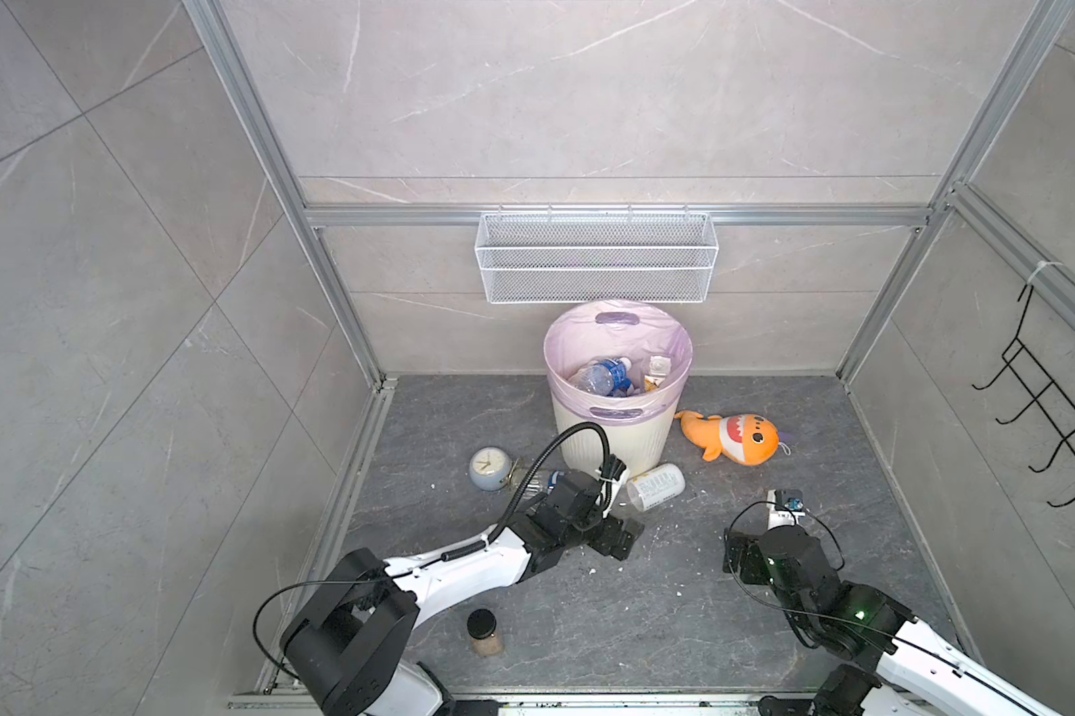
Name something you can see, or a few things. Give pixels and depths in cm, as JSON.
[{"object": "brown jar black lid", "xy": [486, 639], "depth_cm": 75.1}]
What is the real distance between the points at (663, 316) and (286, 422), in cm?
73.0
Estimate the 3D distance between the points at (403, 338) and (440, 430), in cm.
24.6
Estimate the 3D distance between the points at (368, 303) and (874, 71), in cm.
104.2
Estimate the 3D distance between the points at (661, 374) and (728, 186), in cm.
36.6
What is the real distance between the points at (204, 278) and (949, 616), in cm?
136.9
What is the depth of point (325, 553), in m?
0.96
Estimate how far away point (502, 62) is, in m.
0.75
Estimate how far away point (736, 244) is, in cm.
99.0
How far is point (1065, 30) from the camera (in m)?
0.70
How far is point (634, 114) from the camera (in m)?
0.81
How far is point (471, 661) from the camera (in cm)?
81.8
